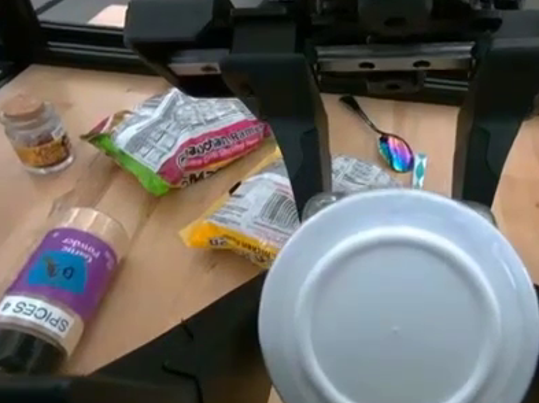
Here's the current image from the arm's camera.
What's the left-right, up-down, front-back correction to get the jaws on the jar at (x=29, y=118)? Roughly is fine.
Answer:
25 cm left; 0 cm up; 25 cm forward.
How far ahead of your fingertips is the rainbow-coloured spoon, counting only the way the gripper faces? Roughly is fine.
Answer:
31 cm.
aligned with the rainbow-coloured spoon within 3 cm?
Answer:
No.
